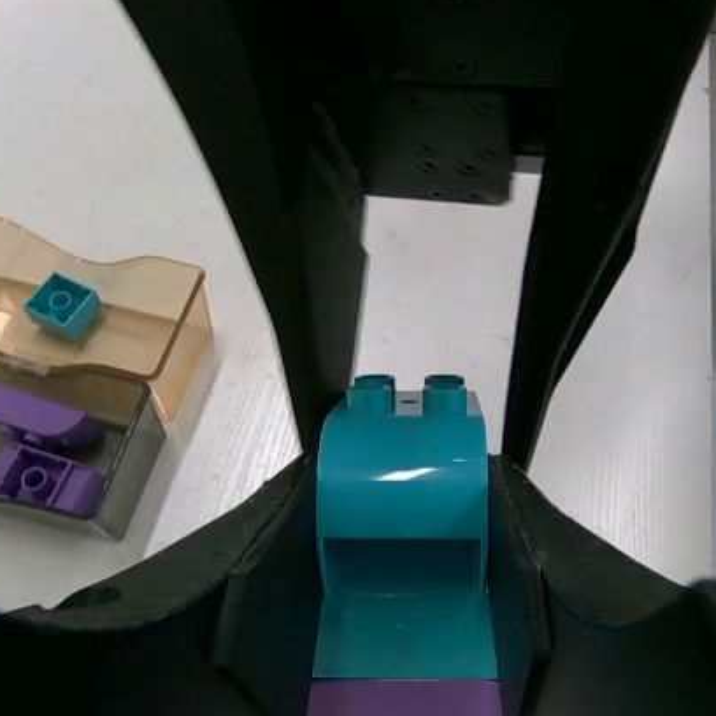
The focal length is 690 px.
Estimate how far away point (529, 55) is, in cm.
12.4
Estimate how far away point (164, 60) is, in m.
0.111
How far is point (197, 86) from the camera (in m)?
0.113
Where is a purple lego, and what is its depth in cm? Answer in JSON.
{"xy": [28, 474], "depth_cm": 38.4}
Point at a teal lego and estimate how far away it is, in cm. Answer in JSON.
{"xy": [402, 453], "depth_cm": 12.9}
